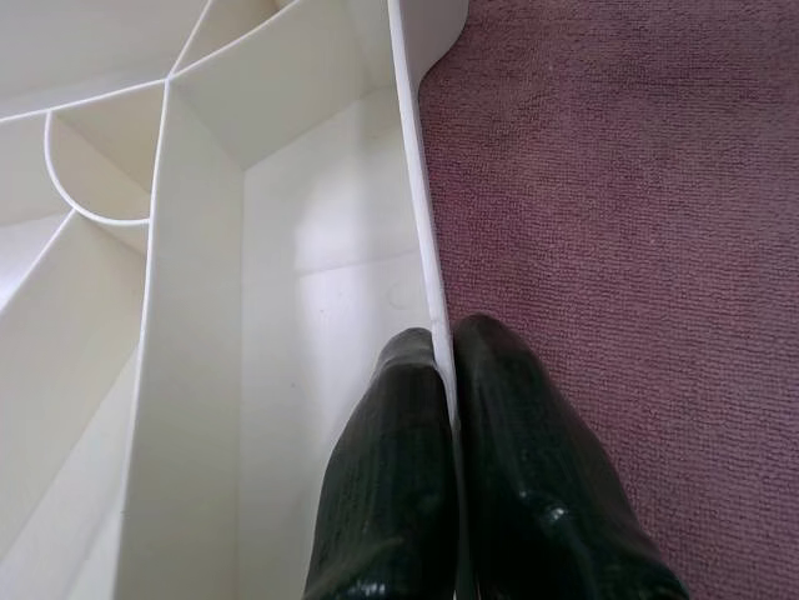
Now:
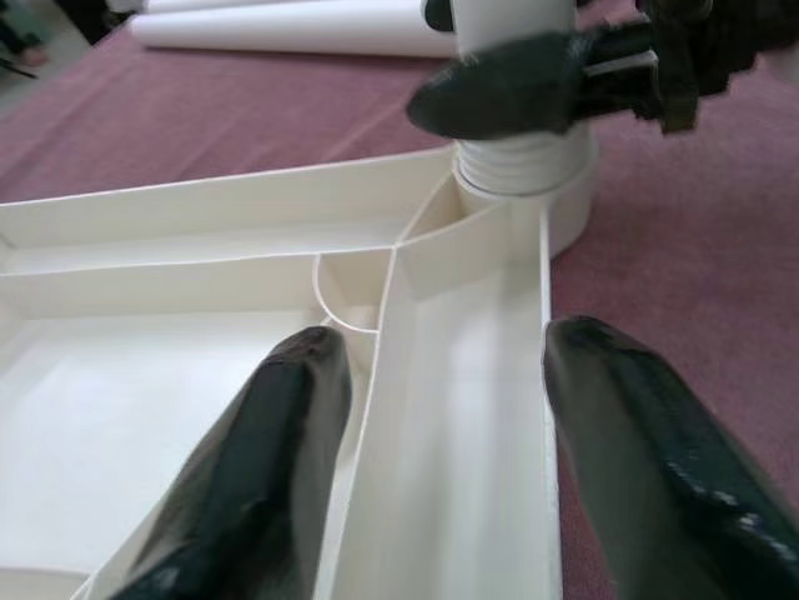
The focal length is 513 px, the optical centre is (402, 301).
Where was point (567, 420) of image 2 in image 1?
on the gripper
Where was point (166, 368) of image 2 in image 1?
out of view
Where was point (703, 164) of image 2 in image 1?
out of view
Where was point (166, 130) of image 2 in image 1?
out of view
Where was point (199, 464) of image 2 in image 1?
on the gripper
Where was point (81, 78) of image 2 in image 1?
out of view
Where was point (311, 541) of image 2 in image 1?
on the gripper
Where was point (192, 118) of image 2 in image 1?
out of view
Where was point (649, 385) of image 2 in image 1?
on the gripper
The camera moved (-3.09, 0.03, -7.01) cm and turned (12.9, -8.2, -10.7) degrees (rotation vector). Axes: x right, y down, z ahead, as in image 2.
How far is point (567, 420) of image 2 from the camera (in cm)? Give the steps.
In image 1: it moves with the camera, so can't triangulate
Depth ≈ 9.3 cm
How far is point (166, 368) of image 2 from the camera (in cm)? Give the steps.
In image 1: out of view, so can't triangulate
Depth ≈ 23.4 cm
